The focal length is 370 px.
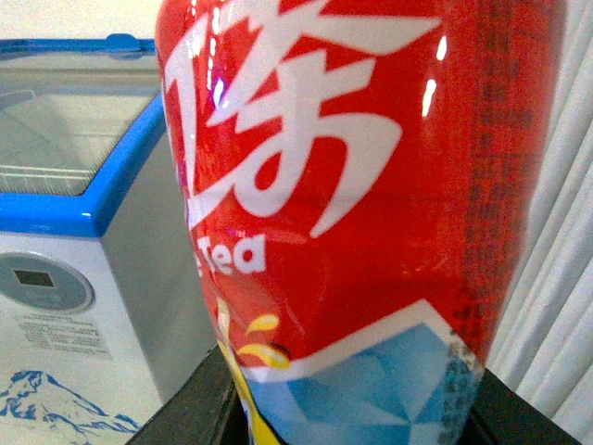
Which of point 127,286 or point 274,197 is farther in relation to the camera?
point 127,286

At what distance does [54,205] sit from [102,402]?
28.4 centimetres

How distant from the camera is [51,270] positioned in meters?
0.34

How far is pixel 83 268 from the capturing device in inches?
13.13

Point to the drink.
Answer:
[352, 185]

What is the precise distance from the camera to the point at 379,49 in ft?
0.18

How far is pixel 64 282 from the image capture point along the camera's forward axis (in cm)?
34.4

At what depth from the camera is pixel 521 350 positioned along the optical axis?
45.6 centimetres

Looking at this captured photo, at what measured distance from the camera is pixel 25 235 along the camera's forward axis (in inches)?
12.44

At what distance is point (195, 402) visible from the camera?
2.55 inches

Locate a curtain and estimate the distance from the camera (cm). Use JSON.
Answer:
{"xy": [565, 241], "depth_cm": 37.9}

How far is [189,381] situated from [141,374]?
0.41 m

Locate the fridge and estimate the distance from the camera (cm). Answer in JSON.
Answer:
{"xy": [65, 204], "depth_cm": 31.3}

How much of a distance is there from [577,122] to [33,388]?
688 mm

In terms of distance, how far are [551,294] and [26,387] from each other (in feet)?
2.06

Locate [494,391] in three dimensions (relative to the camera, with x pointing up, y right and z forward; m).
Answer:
(-0.031, 0.037, 0.069)

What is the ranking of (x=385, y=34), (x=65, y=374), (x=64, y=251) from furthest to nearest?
(x=65, y=374) → (x=64, y=251) → (x=385, y=34)

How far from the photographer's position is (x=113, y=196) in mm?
332

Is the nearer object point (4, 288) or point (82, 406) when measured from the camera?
point (4, 288)

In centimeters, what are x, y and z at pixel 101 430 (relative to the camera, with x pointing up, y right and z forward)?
(-27.6, -26.5, 49.6)
